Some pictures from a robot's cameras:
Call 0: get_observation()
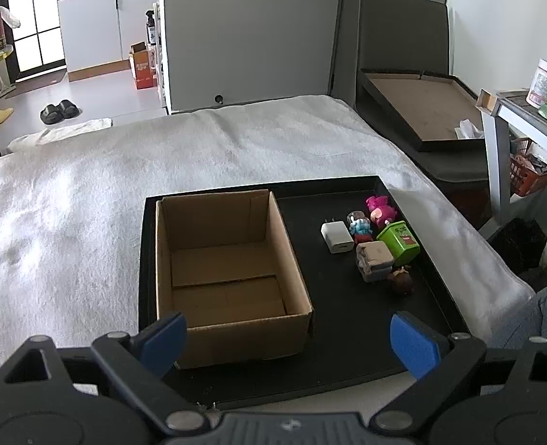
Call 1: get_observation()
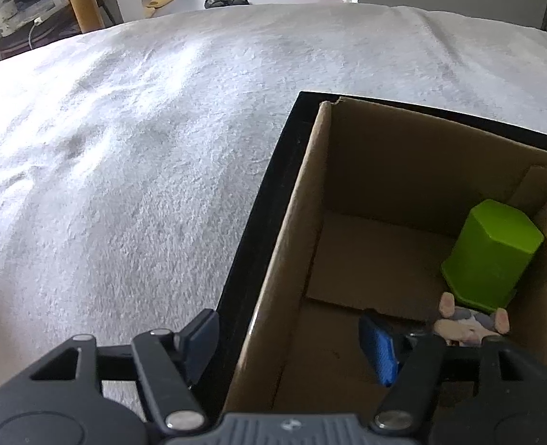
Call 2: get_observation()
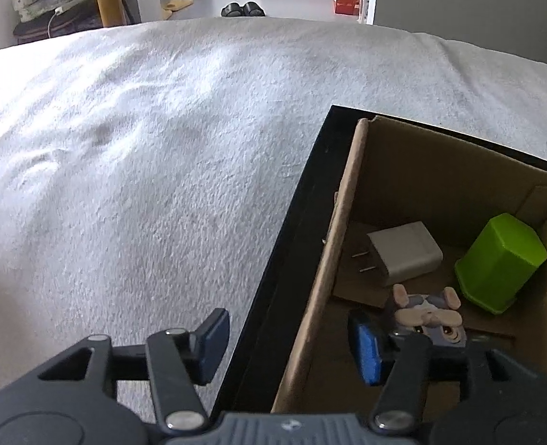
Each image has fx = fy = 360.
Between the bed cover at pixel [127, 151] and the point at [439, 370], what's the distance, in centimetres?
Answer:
33.7
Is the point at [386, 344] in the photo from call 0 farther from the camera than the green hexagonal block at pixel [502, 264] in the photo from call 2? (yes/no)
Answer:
Yes.
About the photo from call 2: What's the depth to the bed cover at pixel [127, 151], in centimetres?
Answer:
33.6
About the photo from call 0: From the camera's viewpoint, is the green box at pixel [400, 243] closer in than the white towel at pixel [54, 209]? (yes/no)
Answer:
Yes.
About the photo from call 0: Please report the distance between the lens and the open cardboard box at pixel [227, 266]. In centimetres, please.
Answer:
45.9
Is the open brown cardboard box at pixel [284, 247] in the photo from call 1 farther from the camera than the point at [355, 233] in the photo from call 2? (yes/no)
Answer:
No.
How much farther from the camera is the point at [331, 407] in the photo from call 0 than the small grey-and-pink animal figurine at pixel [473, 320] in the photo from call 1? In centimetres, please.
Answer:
18.7
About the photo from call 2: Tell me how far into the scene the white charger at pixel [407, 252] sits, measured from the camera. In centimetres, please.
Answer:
21.0
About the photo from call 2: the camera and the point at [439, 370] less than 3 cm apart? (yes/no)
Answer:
No.
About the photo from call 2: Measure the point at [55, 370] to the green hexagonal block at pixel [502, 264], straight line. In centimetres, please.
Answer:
21.7
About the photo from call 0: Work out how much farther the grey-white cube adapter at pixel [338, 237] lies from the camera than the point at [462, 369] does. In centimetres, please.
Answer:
42.9
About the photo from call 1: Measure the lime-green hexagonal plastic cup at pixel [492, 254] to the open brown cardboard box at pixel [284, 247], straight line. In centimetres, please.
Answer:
11.4
